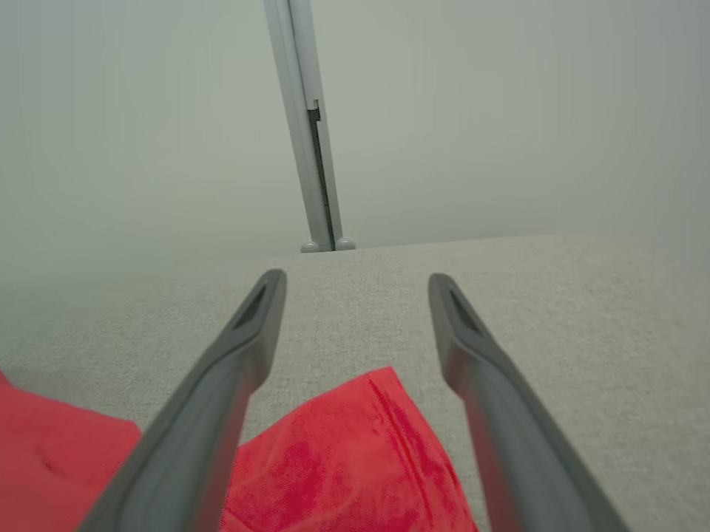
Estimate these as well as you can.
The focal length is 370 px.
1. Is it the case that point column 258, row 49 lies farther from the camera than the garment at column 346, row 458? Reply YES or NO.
YES
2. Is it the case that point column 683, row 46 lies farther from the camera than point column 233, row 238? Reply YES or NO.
NO
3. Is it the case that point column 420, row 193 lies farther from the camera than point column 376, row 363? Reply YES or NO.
YES
